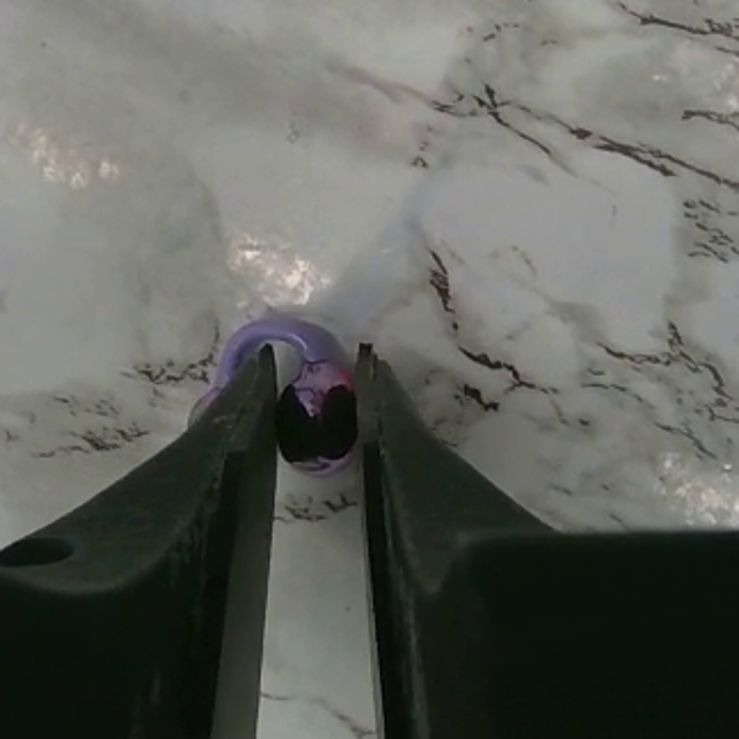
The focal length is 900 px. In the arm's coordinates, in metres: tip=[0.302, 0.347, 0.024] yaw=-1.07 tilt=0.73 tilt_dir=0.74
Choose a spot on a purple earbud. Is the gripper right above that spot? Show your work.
Purple earbud: pixel (314, 410)
Spot straight below the gripper: (319, 381)
Gap right in the image ≈ 0.000 m
Gap up in the image ≈ -0.004 m
Image right, in the arm's axes = (cos(yaw), sin(yaw)) = (cos(-1.07), sin(-1.07)) = (0.480, -0.877)
Image up, in the arm's axes = (-sin(yaw), cos(yaw)) = (0.877, 0.480)
Move = gap right × image right + gap up × image up = 0.000 × (0.480, -0.877) + (-0.004) × (0.877, 0.480) = (-0.004, -0.002) m
Goal = tip + move = (0.302, 0.347) + (-0.004, -0.002) = (0.298, 0.345) m
Length of the move = √((-0.004)² + (-0.002)²) = 0.004 m
Lined up (within 0.02 m)? 0.004 < 0.02, so yes
